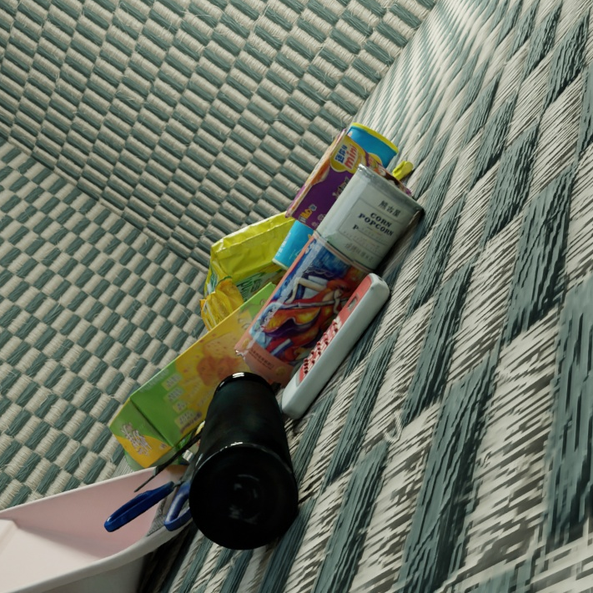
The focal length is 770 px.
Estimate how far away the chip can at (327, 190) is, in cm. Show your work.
Edges: (390, 141), (272, 261)
Actual size across the line of sight ≈ 22.1 cm
Size in the image = √((390 - 272)² + (261 - 141)²) = 168 px
Distance from the camera = focal length × actual size / size in the image = 770 × 22.1 / 168 = 101.3 cm
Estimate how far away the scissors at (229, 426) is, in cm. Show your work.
Edges: (134, 491), (289, 461)
Actual size across the line of sight ≈ 17.0 cm
Size in the image = √((289 - 134)² + (491 - 461)²) = 158 px
Distance from the camera = focal length × actual size / size in the image = 770 × 17.0 / 158 = 82.8 cm
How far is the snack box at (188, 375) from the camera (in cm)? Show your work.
Edges: (275, 285), (118, 441)
Actual size across the line of sight ≈ 24.8 cm
Size in the image = √((275 - 118)² + (441 - 285)²) = 221 px
Distance from the camera = focal length × actual size / size in the image = 770 × 24.8 / 221 = 86.4 cm
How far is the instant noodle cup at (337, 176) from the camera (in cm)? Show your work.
Edges: (377, 132), (309, 227)
Actual size across the line of sight ≈ 12.1 cm
Size in the image = √((377 - 309)² + (227 - 132)²) = 117 px
Distance from the camera = focal length × actual size / size in the image = 770 × 12.1 / 117 = 79.6 cm
